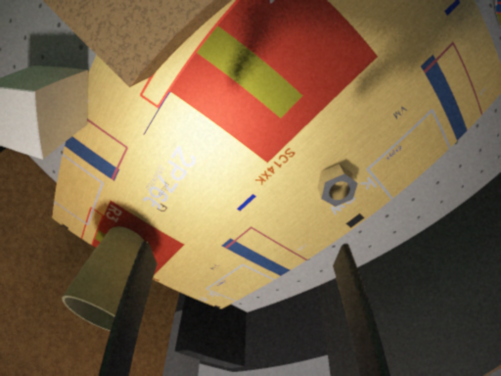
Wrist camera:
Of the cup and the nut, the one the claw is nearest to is the nut.
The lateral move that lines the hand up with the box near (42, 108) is 14.2 cm left.
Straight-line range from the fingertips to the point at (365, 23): 18.1 cm.
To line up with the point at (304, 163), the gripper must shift right.
